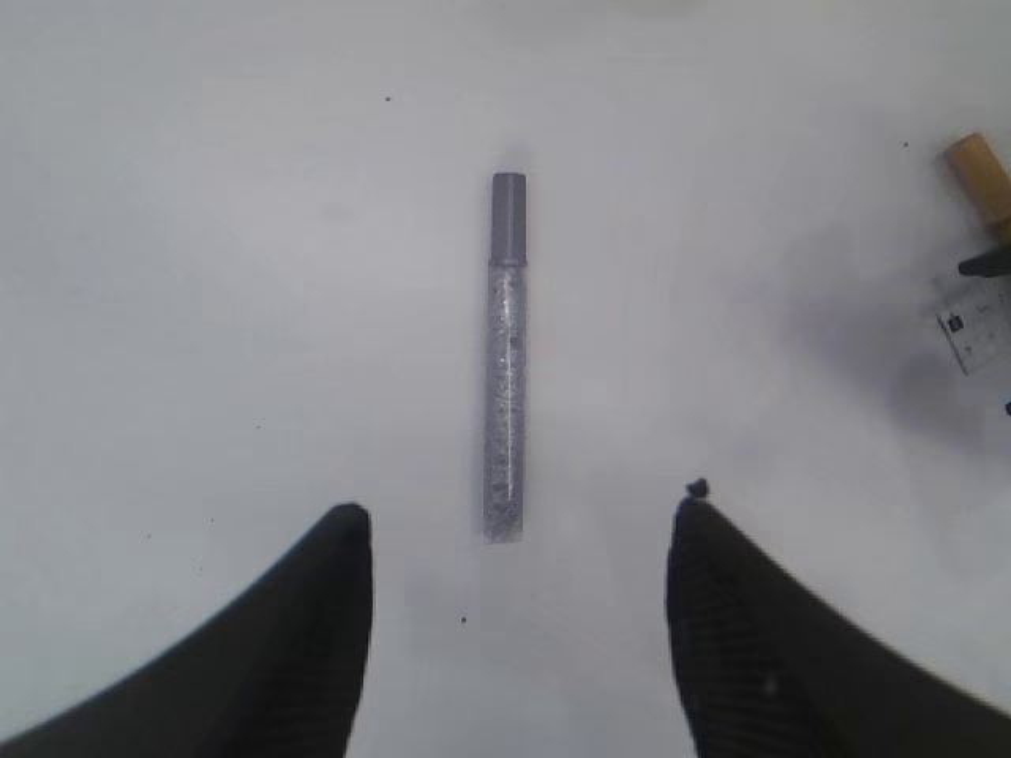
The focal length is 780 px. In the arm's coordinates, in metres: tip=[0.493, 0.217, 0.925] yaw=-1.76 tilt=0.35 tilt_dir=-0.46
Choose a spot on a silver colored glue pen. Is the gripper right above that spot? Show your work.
Silver colored glue pen: pixel (507, 264)
Spot straight below the gripper: (473, 437)
Gap right in the image ≈ 0.011 m
Gap up in the image ≈ 0.061 m
Image right, in the arm's axes = (cos(yaw), sin(yaw)) = (cos(-1.76), sin(-1.76)) = (-0.188, -0.982)
Image up, in the arm's axes = (-sin(yaw), cos(yaw)) = (0.982, -0.188)
Move = gap right * image right + gap up * image up = 0.011 * (-0.188, -0.982) + 0.061 * (0.982, -0.188) = (0.058, -0.022) m
Goal = tip + move = (0.493, 0.217) + (0.058, -0.022) = (0.551, 0.195) m
Length of the move = sqrt(0.058^2 + (-0.022)^2) = 0.062 m
Lined up (within 0.02 m)? 0.062 >= 0.02, so no
